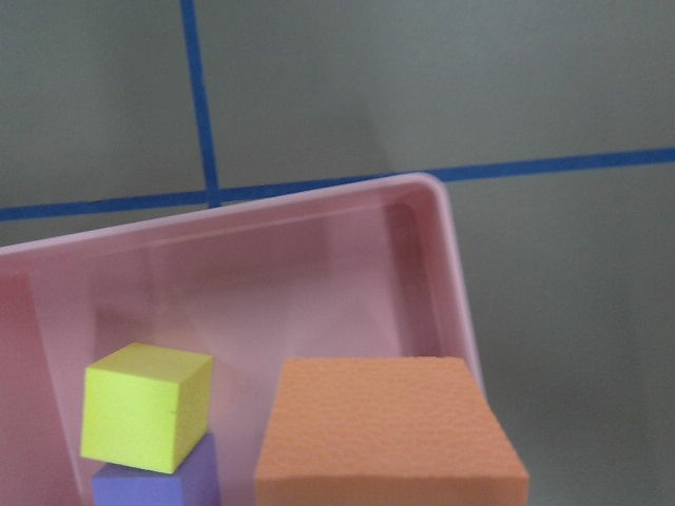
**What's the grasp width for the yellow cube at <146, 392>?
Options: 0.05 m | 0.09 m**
0.09 m

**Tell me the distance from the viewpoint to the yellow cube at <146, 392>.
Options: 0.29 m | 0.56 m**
0.29 m

